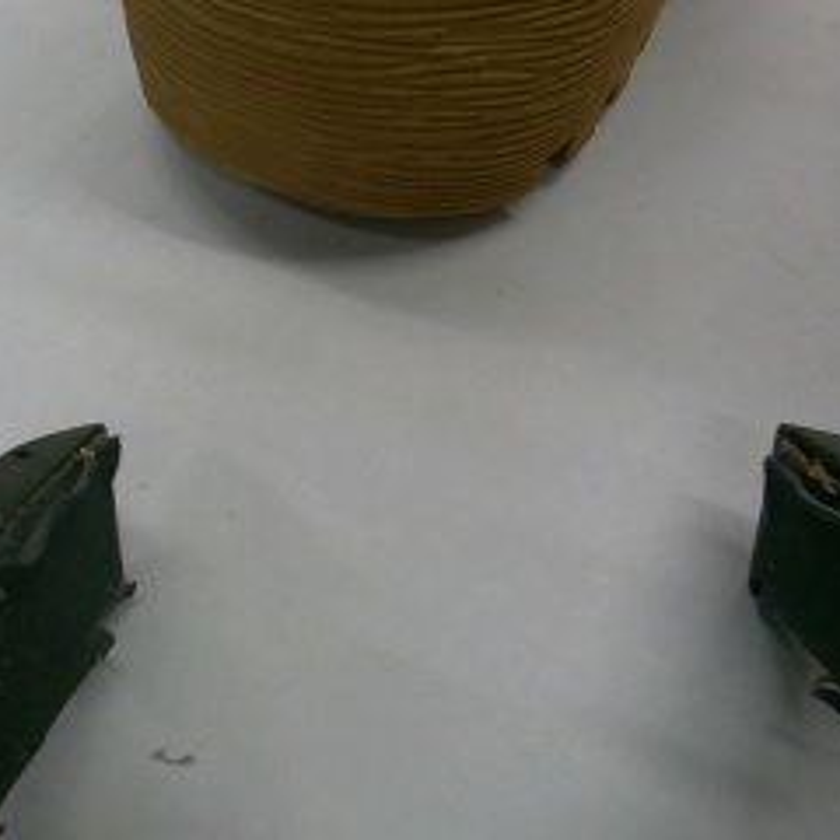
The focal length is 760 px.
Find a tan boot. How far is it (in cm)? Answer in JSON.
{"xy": [383, 106], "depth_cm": 10.3}
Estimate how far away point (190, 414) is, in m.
0.114
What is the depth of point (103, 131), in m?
0.143
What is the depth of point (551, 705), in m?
0.094
